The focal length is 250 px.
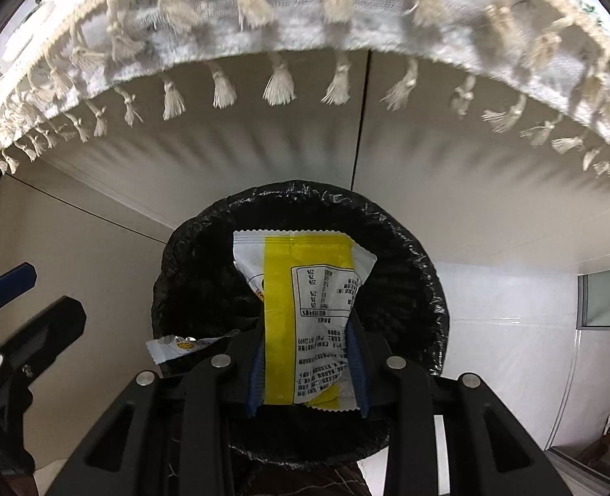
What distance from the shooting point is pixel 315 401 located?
0.328 feet

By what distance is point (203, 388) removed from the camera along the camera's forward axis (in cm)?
6.2

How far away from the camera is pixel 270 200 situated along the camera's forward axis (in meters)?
0.23

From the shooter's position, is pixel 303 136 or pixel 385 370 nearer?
pixel 385 370

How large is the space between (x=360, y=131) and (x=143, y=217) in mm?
501

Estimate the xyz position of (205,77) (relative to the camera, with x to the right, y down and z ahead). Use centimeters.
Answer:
(-5.1, -8.7, 10.2)

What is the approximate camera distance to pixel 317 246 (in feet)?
0.39

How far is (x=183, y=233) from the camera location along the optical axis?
0.23m

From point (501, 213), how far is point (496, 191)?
0.248 feet

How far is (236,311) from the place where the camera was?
33.9cm

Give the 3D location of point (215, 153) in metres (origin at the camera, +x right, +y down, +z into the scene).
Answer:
(-0.091, -0.096, 0.236)

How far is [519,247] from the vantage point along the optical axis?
0.39 m

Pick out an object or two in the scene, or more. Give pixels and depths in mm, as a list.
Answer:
- black-lined waste bin (421, 271): 205 mm
- yellow-and-white snack wrapper (305, 296): 107 mm

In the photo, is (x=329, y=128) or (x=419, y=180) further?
(x=419, y=180)

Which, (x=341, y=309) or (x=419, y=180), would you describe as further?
(x=419, y=180)

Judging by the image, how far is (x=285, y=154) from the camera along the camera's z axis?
0.23 m

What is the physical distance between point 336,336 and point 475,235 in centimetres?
40.7

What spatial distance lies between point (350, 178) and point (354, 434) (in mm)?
266
